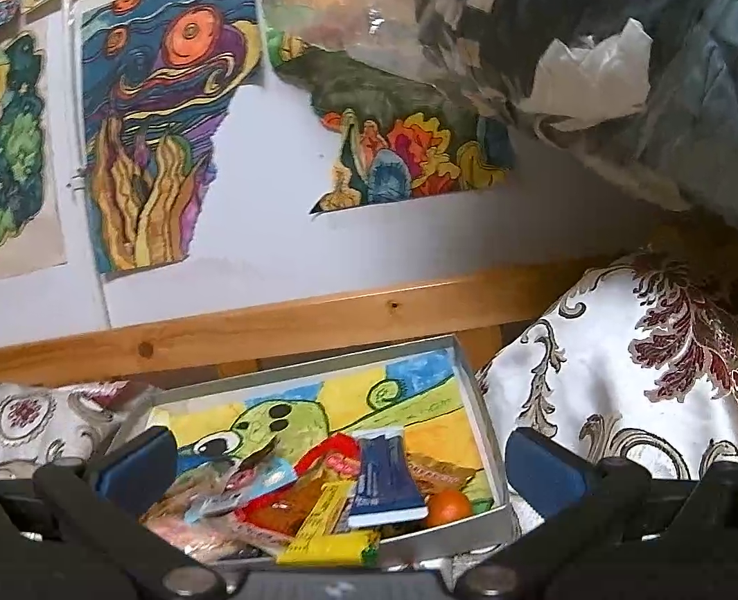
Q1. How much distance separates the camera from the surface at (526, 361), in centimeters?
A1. 41.9 cm

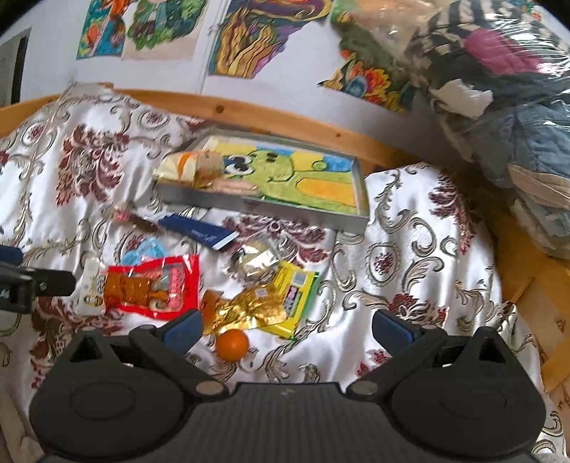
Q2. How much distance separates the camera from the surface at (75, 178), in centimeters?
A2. 30.4 cm

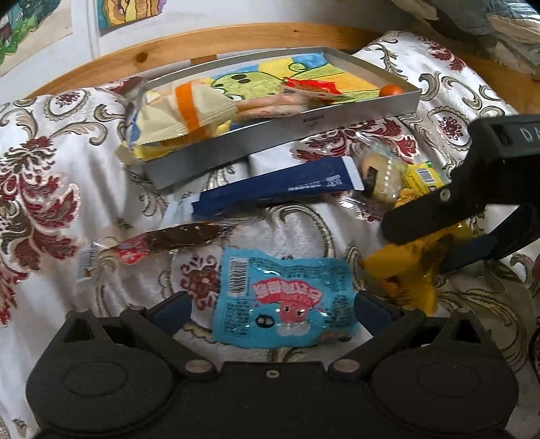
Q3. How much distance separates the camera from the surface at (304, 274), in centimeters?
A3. 16.3 cm

